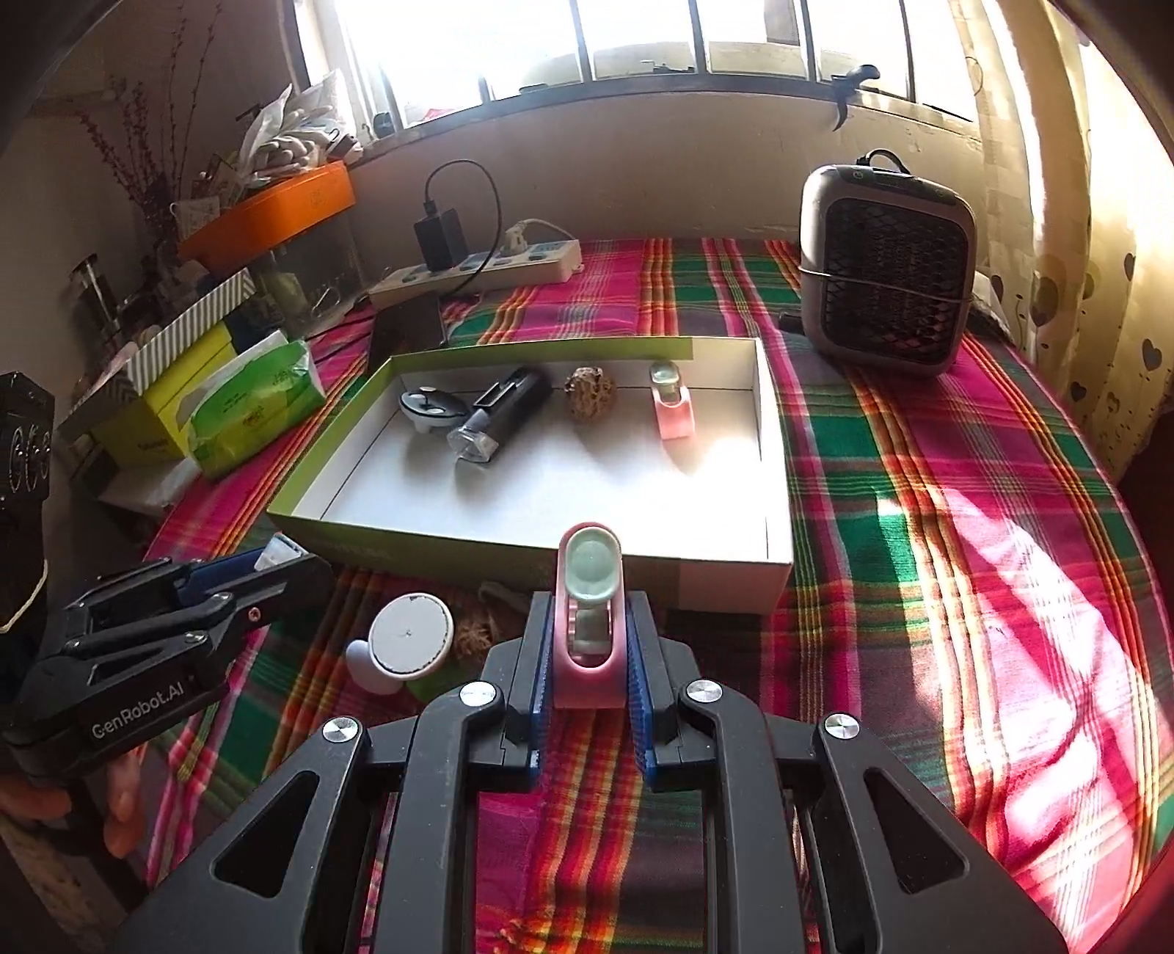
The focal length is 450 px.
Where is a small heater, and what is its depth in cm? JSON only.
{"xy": [886, 269], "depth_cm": 19.7}
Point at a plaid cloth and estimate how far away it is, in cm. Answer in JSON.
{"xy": [955, 601], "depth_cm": 13.9}
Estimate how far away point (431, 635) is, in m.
0.142
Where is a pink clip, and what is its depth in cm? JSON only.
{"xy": [588, 680], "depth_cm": 9.6}
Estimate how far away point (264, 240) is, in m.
0.385
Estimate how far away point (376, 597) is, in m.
0.192
